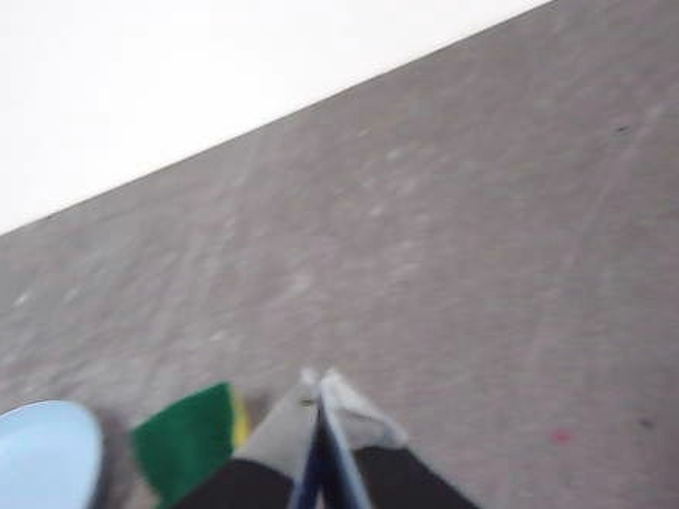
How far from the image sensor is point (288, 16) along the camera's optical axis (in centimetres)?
75.2

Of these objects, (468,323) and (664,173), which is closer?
(468,323)

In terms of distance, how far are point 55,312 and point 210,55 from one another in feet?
1.072

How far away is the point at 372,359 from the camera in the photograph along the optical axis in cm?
42.8

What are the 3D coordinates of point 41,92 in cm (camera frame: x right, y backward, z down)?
(-34.8, -81.3, -19.0)

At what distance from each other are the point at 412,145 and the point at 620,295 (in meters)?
0.277

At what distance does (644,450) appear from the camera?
309mm

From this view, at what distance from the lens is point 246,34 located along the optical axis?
2.512ft

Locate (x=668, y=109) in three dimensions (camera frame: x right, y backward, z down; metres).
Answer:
(0.226, -0.491, -0.100)

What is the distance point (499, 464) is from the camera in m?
0.334

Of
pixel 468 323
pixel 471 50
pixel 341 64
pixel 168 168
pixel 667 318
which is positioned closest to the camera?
pixel 667 318

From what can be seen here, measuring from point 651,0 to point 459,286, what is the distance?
0.361m

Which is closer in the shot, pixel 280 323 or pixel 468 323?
pixel 468 323

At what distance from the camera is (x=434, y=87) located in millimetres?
690

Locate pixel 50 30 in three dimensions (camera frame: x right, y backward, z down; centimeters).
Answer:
(-31.8, -76.8, -24.7)

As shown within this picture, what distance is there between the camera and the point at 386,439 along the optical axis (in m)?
0.103

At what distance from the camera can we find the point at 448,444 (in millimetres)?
356

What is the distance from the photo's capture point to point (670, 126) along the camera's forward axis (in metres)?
0.474

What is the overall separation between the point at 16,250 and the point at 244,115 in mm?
332

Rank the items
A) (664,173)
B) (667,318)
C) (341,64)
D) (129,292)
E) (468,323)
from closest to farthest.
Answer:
(667,318) → (468,323) → (664,173) → (129,292) → (341,64)

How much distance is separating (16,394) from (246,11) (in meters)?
0.448

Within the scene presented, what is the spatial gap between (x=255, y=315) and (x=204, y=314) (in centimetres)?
5.6

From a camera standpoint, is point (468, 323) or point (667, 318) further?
point (468, 323)
